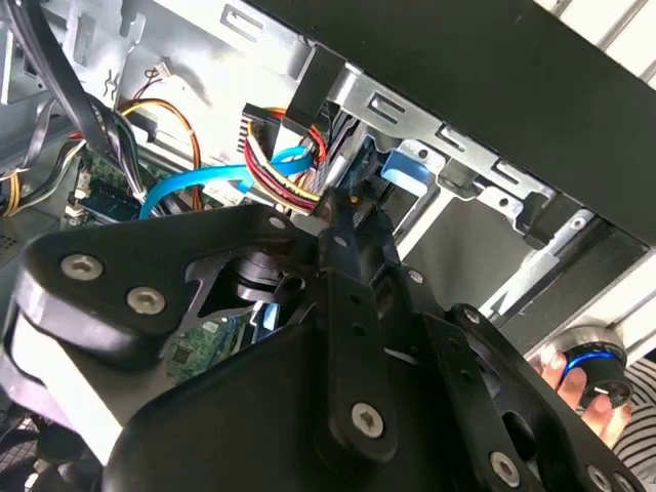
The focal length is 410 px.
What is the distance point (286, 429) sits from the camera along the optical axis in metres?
0.063

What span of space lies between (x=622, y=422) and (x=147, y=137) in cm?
48.8

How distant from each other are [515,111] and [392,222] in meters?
0.061

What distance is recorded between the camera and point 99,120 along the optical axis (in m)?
0.185

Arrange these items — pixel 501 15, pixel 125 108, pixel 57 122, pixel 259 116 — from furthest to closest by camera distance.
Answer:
pixel 125 108, pixel 57 122, pixel 259 116, pixel 501 15

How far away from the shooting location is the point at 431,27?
10.5 cm

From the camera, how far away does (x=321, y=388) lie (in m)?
0.068

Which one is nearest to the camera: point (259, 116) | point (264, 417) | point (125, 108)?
point (264, 417)

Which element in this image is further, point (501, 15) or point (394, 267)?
point (394, 267)

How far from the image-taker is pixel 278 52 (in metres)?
0.115

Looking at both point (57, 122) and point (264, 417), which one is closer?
point (264, 417)

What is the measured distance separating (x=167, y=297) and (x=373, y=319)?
0.138 ft

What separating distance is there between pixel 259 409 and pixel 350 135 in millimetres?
129

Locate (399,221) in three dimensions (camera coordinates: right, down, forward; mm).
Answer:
(29, -9, 161)

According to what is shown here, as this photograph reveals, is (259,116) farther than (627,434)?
No

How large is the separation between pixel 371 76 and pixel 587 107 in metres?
0.062

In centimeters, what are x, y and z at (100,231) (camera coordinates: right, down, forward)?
(-4.3, -0.2, 7.7)

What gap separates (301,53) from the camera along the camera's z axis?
11.6cm

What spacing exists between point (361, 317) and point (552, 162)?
82 mm

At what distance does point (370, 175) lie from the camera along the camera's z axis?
0.496 feet

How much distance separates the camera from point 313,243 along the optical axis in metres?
0.120

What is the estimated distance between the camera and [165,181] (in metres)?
0.193

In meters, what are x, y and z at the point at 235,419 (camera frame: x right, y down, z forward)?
(-0.014, 0.026, 0.060)
